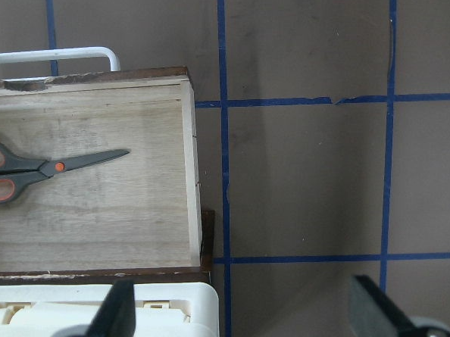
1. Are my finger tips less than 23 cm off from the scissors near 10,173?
no
